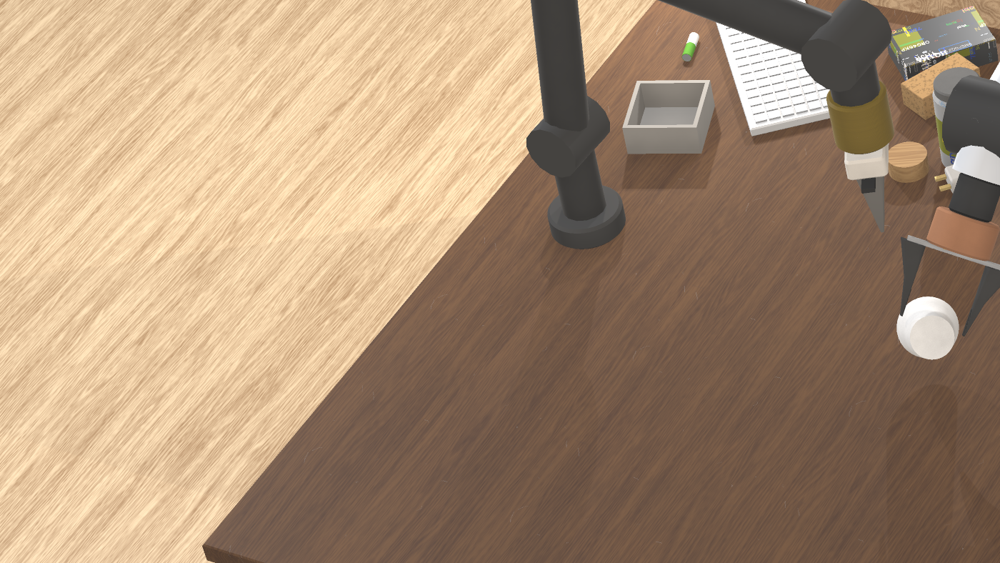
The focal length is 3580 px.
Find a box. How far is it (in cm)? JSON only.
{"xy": [942, 42], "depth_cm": 493.0}
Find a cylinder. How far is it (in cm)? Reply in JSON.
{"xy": [908, 162], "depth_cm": 476.4}
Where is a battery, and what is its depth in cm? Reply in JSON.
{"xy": [690, 46], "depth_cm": 507.1}
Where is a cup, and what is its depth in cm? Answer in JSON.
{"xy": [928, 328], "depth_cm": 437.4}
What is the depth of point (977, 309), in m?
4.409
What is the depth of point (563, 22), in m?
4.562
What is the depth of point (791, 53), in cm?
501.0
